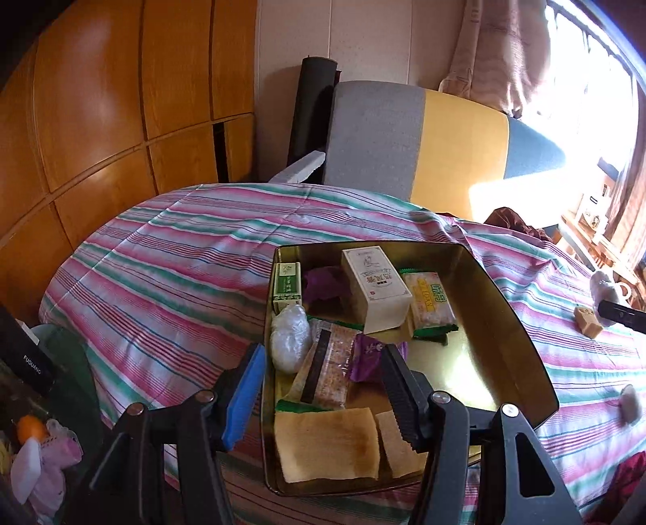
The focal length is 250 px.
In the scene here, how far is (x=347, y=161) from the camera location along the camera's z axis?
0.94 m

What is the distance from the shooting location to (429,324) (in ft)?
0.87

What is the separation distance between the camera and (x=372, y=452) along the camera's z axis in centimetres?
14.0

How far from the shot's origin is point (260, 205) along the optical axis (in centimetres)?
50.6

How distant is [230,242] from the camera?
405mm

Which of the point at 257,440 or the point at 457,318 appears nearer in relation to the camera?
the point at 257,440

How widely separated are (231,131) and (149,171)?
0.49 m

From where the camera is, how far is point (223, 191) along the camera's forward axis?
0.57m

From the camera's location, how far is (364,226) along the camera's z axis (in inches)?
17.76

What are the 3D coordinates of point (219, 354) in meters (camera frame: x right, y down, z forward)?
(-0.111, 0.078, 0.247)

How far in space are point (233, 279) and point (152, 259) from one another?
0.606 ft

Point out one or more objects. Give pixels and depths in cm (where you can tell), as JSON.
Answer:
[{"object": "green box", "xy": [288, 284], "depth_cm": 28.8}, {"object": "white box", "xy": [376, 290], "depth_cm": 25.5}, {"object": "purple wrapper", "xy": [365, 357], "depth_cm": 21.2}, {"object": "gold tin tray", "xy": [521, 323]}]

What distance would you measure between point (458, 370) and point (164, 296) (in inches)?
15.56

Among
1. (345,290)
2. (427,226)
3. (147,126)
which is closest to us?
(345,290)

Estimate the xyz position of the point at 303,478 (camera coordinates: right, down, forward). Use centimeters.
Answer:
(-1.2, 12.6, 12.3)

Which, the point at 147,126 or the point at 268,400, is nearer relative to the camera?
the point at 268,400

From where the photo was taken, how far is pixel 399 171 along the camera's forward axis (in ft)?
2.93

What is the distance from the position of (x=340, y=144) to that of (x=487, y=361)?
3.126ft
